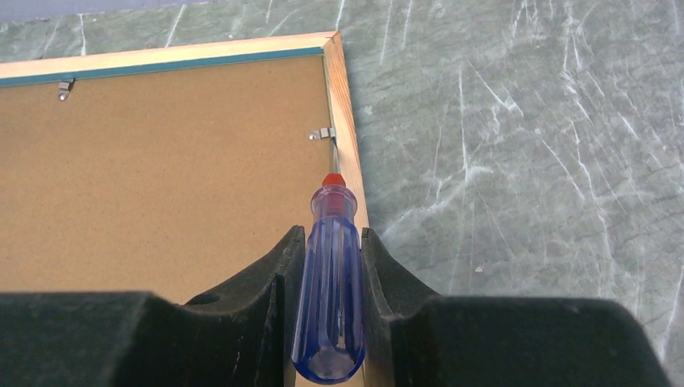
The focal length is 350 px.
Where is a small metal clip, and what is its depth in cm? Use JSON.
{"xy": [326, 132], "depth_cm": 27.4}
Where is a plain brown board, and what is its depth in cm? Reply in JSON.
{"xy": [164, 169], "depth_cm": 26.2}
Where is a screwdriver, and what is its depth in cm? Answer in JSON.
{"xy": [328, 348], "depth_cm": 10.4}
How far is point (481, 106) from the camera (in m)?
0.29
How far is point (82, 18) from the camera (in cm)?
31.4
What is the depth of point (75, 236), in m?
0.24
